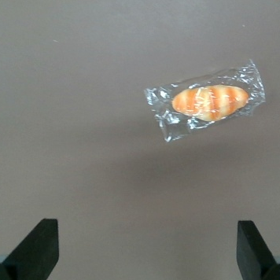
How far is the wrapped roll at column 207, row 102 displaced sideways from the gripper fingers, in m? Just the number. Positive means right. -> 0.082
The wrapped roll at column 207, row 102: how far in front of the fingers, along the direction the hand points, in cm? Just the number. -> 37.4
